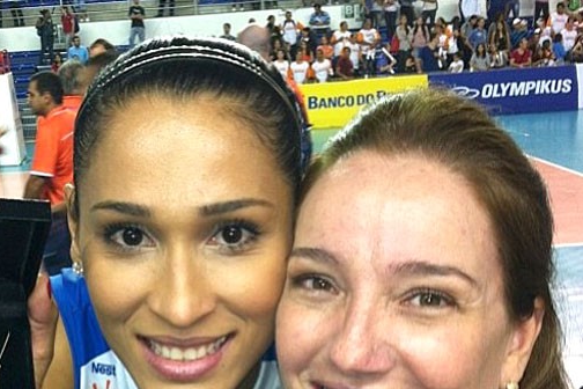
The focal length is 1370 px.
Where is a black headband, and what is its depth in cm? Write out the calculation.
Location: (212, 56)
Edge pixels: (124, 53), (295, 95)
Span in pixels = sqrt((295 - 124)^2 + (95 - 53)^2) = 176 px
True span ≈ 11.6 cm
Distance = focal length * true span / span in pixels = 1370 * 11.6 / 176 = 90.3 cm
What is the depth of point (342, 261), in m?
0.829
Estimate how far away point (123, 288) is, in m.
0.890
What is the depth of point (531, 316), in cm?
86.1
